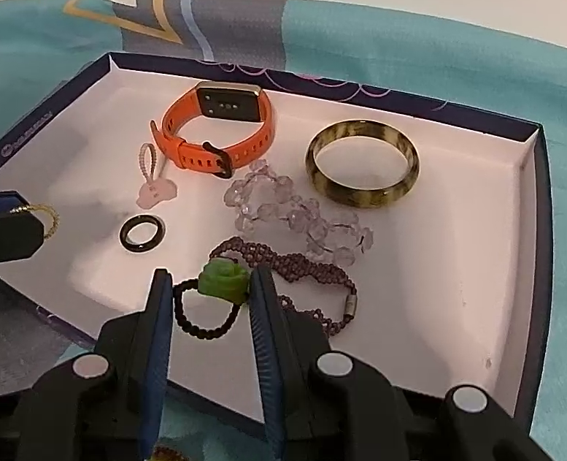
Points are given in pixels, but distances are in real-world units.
| pixel (382, 248) / pixel (454, 150) distance | 8.1 cm |
| pixel (255, 248) range from camera | 20.6 cm |
| camera range to pixel (367, 68) | 29.9 cm |
| depth reading for pixel (90, 367) | 7.7 cm |
| pixel (68, 283) to pixel (525, 391) dist | 20.3 cm |
